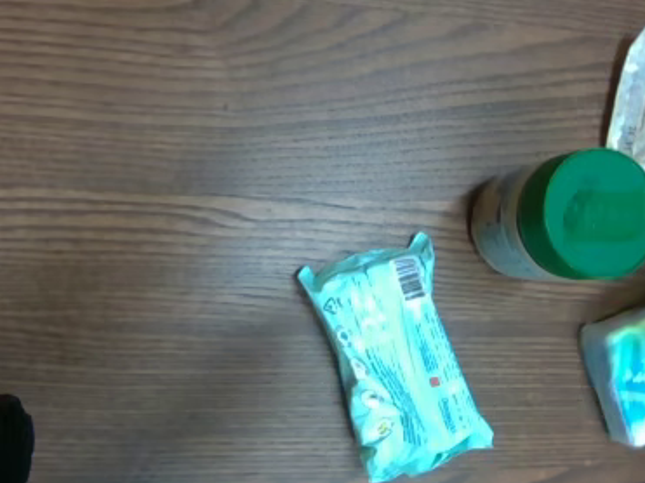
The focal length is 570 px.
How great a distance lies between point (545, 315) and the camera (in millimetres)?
358

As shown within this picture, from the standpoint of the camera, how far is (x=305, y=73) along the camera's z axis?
13.32 inches

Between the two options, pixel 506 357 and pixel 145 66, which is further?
pixel 506 357

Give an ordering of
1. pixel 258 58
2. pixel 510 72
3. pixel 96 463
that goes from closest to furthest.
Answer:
pixel 96 463 < pixel 258 58 < pixel 510 72

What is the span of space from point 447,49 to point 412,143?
0.066m

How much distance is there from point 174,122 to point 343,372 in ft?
0.563

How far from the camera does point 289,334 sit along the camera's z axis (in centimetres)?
32.9

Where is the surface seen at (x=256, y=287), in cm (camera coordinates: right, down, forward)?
(-3.8, 2.6, 32.7)

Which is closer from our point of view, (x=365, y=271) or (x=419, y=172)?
(x=365, y=271)

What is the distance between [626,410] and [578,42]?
23.9 cm

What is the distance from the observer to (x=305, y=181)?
33.5 cm

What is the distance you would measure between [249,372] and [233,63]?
0.180 m

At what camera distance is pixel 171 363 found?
1.038 ft

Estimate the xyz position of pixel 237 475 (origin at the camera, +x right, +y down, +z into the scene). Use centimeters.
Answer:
(-4.8, 13.1, 32.0)

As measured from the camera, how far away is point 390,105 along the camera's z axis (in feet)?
1.139

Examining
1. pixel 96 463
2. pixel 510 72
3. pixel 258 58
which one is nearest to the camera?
pixel 96 463

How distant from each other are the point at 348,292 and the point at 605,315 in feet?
0.588

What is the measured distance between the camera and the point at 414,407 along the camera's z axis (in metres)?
0.311

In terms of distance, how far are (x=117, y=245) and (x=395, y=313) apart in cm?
15.9

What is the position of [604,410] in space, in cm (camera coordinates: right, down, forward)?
(17.8, 10.7, 35.4)

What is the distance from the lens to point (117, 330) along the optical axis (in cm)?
31.2

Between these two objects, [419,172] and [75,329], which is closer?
[75,329]

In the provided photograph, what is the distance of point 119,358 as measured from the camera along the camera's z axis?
1.022ft
